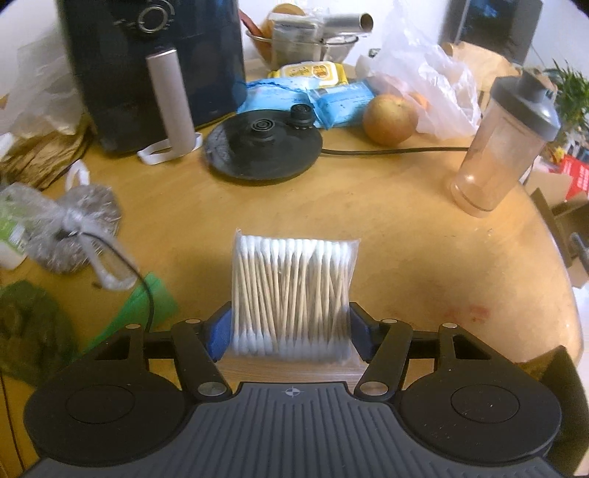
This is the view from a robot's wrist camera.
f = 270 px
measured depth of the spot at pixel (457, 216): 301 mm
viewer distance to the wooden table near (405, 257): 266 mm
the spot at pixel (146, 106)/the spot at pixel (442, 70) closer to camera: the spot at pixel (146, 106)
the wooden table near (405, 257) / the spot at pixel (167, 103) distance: 302 mm
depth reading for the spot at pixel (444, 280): 253 mm
